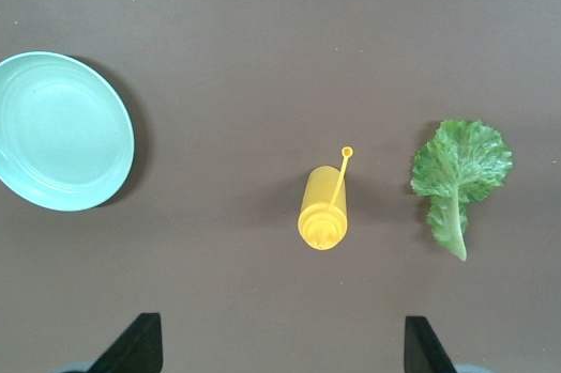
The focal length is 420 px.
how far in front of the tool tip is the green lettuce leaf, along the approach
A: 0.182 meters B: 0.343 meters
B: 0.343 meters
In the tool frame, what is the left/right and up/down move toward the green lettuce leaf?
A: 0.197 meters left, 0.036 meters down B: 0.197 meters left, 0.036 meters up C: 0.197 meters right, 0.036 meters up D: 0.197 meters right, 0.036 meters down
C: 0.197 meters right, 0.036 meters up
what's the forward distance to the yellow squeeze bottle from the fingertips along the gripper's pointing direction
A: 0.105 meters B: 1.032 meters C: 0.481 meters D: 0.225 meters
D: 0.225 meters
